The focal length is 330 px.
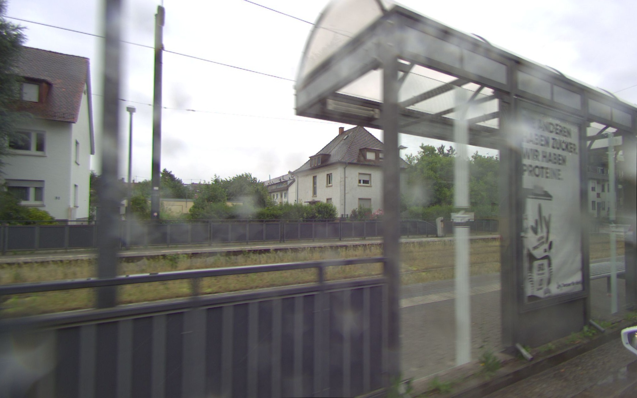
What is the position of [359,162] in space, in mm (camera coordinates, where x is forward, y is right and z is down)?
(37846, 4440, -4312)

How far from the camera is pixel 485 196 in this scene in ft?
105

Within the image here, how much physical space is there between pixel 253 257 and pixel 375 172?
31.0 metres

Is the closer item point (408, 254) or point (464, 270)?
point (464, 270)

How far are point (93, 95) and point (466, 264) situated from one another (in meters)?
9.79

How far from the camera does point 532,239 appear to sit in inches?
120

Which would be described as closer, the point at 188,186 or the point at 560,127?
the point at 560,127

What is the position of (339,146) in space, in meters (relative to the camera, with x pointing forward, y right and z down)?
(40.30, 2.30, -6.51)

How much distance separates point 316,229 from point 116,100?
13.2m

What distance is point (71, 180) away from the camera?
2014 cm

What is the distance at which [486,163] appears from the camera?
34.0 meters

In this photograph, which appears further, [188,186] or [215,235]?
[188,186]

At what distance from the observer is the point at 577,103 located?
3.58 meters

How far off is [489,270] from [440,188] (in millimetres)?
25856

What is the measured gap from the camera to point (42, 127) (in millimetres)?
18731

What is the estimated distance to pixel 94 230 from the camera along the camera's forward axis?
412 inches

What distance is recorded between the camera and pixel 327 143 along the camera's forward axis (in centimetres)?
4606

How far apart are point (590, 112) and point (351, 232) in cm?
1215

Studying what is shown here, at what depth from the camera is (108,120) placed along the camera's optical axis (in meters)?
1.50

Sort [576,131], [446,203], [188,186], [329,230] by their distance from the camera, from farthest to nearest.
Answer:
[188,186] → [446,203] → [329,230] → [576,131]

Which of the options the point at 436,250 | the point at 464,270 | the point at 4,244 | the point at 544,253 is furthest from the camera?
the point at 436,250

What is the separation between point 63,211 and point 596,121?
23.9m

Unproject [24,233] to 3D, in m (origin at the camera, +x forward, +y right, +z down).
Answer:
(9.57, -8.70, 0.90)
